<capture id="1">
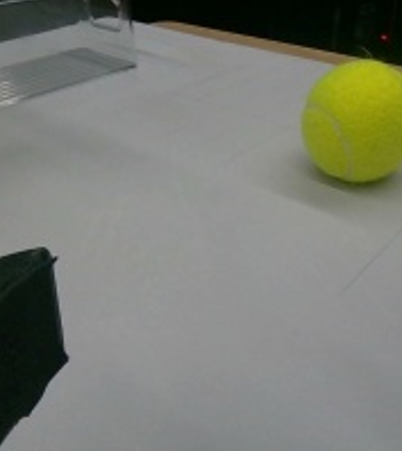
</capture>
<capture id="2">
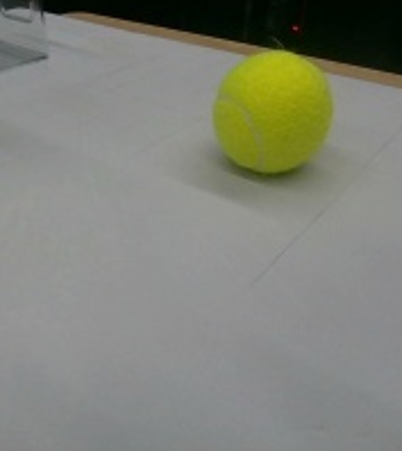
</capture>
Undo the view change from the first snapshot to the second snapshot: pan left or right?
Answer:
Left.
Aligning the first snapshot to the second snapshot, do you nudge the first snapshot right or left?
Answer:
Left.
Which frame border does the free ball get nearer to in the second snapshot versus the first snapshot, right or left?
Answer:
Left.
